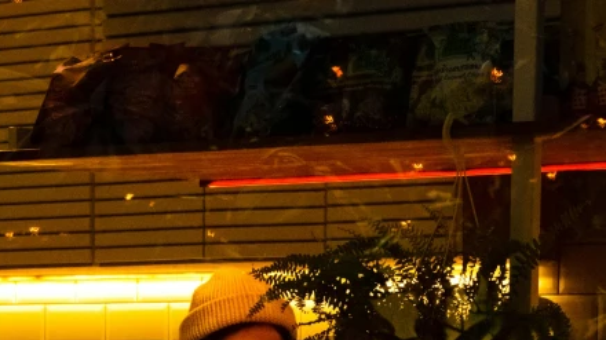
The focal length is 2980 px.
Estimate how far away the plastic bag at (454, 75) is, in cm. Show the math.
Edges: (464, 23), (464, 125)
True size ≈ 13.9 cm
Apparent size = 125 − 23 = 102 px
Depth = focal length × true size / apparent size = 2980 × 13.9 / 102 = 406.1 cm
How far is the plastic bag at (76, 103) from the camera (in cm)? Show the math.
Edges: (93, 56), (55, 156)
True size ≈ 16.0 cm
Apparent size = √((93 − 55)² + (156 − 56)²) = 107 px
Depth = focal length × true size / apparent size = 2980 × 16.0 / 107 = 445.6 cm
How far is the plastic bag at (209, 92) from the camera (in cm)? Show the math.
Edges: (204, 48), (204, 149)
True size ≈ 14.9 cm
Apparent size = 149 − 48 = 101 px
Depth = focal length × true size / apparent size = 2980 × 14.9 / 101 = 439.6 cm
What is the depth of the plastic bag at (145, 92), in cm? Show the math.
Edges: (149, 45), (130, 152)
True size ≈ 16.1 cm
Apparent size = √((149 − 130)² + (152 − 45)²) = 109 px
Depth = focal length × true size / apparent size = 2980 × 16.1 / 109 = 440.2 cm
